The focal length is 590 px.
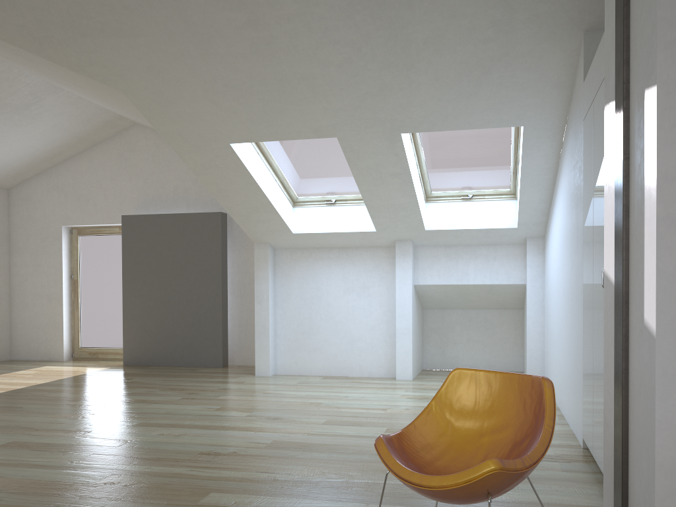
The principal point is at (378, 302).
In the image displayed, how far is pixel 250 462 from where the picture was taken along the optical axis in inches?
147

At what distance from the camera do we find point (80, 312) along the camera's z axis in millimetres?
9499

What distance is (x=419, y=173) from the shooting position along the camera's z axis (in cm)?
630

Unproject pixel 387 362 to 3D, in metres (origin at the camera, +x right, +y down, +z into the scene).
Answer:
(0.12, 0.77, 7.40)

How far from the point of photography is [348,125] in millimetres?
5128

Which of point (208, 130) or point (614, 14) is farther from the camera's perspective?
point (208, 130)

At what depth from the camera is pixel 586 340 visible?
3854mm

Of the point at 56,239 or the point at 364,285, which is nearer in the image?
the point at 364,285

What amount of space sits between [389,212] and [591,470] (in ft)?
12.5

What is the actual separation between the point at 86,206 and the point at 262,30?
6.30 metres

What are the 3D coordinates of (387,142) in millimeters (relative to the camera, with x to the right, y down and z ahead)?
(84, -1448, 5329)

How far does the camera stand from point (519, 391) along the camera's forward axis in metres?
2.61

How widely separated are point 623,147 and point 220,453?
3.17 meters

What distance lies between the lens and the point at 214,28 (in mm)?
4193

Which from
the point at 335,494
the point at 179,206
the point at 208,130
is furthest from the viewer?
the point at 179,206

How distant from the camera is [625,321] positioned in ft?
6.21

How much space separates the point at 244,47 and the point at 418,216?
2.81m

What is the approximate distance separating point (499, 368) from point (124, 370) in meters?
5.22

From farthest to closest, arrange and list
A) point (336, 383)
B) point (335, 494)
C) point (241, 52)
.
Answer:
1. point (336, 383)
2. point (241, 52)
3. point (335, 494)

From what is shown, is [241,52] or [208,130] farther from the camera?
[208,130]

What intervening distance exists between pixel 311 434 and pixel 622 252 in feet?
10.2

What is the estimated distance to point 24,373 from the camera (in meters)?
7.87

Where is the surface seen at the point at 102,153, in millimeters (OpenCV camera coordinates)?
(-4298, -2316, 9128)
